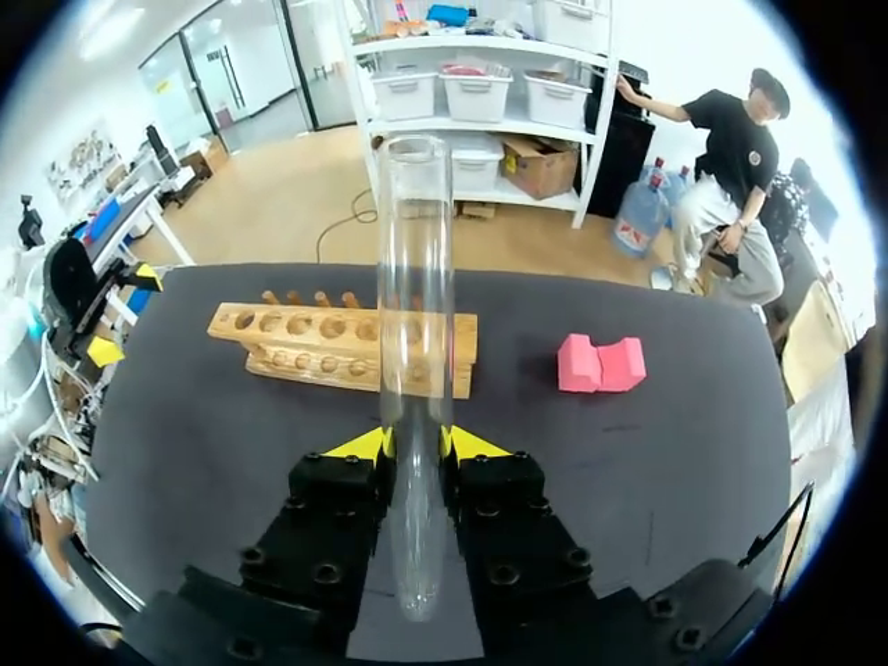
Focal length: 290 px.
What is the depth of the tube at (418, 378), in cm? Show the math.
True size ≈ 2.4 cm
Endpoints: (380, 378), (451, 378)
Size in the image = 451 - 380 = 71 px
Distance from the camera = focal length * true size / size in the image = 290 * 2.4 / 71 = 9.8 cm
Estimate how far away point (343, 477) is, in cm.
7.1
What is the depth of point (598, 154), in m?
1.064
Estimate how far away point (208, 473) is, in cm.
22.2
